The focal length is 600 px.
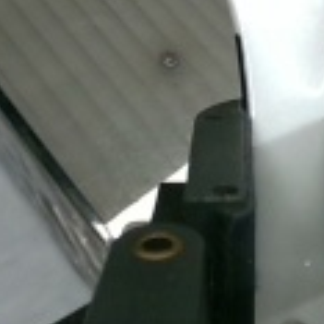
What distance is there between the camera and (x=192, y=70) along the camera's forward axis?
0.24 m

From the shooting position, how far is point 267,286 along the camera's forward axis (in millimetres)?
92

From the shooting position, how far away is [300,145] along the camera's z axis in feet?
0.29

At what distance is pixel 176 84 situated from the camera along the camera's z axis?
0.787 feet

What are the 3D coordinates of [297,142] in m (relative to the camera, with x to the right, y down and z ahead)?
(0.020, -0.003, 0.087)

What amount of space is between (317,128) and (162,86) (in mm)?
156

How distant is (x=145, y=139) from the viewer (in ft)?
0.75

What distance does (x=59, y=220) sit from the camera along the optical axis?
18.1 cm

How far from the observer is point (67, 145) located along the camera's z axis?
0.23m

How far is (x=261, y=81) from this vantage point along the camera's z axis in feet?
0.28

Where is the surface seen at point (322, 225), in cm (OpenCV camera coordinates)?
(2.4, 0.9, 8.8)

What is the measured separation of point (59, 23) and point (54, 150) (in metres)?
0.06

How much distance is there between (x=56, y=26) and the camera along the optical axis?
0.25m

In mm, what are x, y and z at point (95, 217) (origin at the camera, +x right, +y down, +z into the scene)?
(-14, 12, 137)

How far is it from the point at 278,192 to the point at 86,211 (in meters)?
0.06
